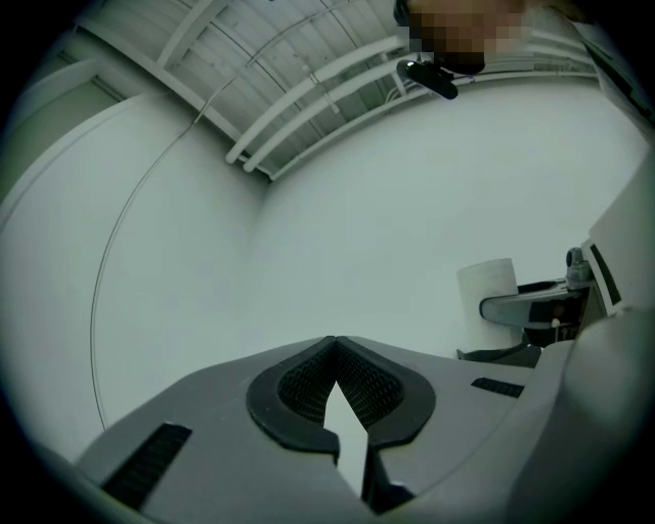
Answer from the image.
- What's the depth of the plain white wall at <338, 215> in this frame (centimetres)?
- Approx. 72.3 cm
- Give me the depth of the point at <415, 273>. (Unit: centimetres)
- Approx. 42.9 cm
- How far from the camera would you say the point at <345, 156> is (centimetres)?
- Approx. 94.3 cm
- distance camera the point at <262, 193>
(Unit: centimetres)
- Approx. 142.2 cm
